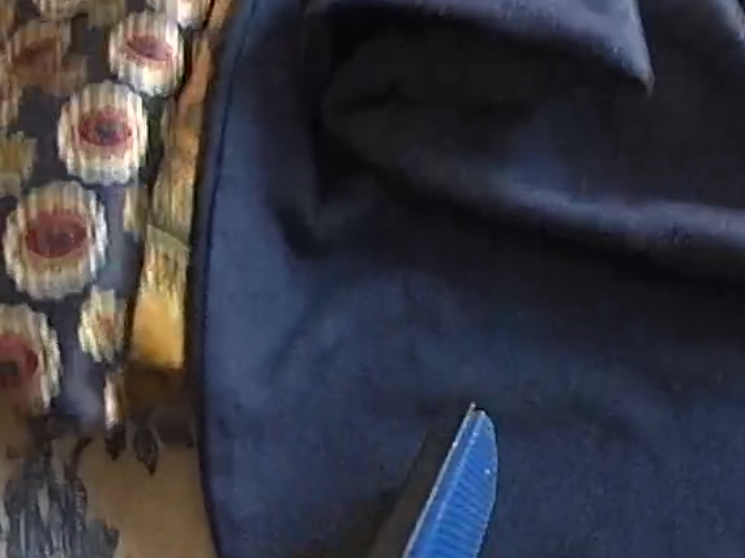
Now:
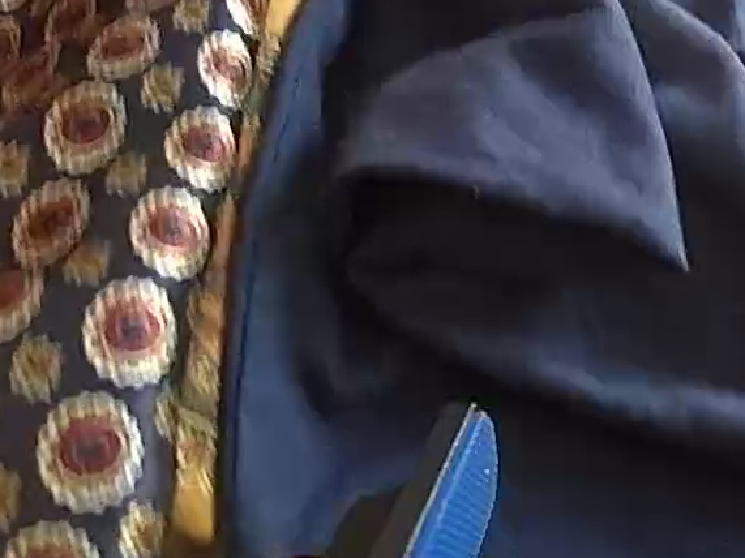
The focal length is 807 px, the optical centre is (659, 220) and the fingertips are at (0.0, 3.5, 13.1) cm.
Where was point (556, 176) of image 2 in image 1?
out of view
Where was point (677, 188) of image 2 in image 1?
[641, 14]
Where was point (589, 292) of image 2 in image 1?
[557, 117]
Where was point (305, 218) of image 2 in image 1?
[281, 66]
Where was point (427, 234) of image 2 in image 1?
[397, 66]
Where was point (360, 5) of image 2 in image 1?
out of view
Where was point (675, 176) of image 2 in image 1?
[638, 4]
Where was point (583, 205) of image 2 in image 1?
[547, 23]
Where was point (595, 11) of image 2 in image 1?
out of view
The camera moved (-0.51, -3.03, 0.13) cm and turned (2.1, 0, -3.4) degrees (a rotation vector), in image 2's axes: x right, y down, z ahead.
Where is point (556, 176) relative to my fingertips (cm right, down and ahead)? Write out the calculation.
In image 1: out of view, so can't triangulate
Depth by eye ≈ 15.2 cm
Right of the camera = (x - centre x) * depth / focal length = (556 - 659) * 15.2 / 807 = -1.9 cm
Down from the camera = (y - centre y) * depth / focal length = (176 - 220) * 15.2 / 807 = -0.8 cm
Offset = (right, down, depth) - fingertips = (-1.9, -0.8, 15.2) - (0.0, 3.5, 13.1) = (-1.9, -4.3, 2.1) cm
Between the fingers? no
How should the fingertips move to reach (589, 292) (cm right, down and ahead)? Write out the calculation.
In image 1: (557, 117)
Lens distortion: small
Corrected for the turn = (557, 117) rotated by (-2.1, 0, 3.4) degrees = (563, 141)
Shift in y = 141 - 292 = -151 px
Pixels from centre = 141 - 220 = -79 px
Depth = (focal length * move down - pixels from centre * move ahead) / shift = (807 * (-3.03) - (-79) * 0.13) / (-151) = (-2445.21 - (-10.27)) / (-151) = -2434.94 / (-151) = 16.1 cm
Right of the camera = (x - centre x) * depth / focal length = (589 - 659) * 16.1 / 807 = -1.4 cm
Down from the camera = (y - centre y) * depth / focal length = (292 - 220) * 16.1 / 807 = 1.4 cm
Offset = (right, down, depth) - fingertips = (-1.4, 1.4, 16.1) - (0.0, 3.5, 13.1) = (-1.4, -2.1, 3.0) cm
Between the fingers? no
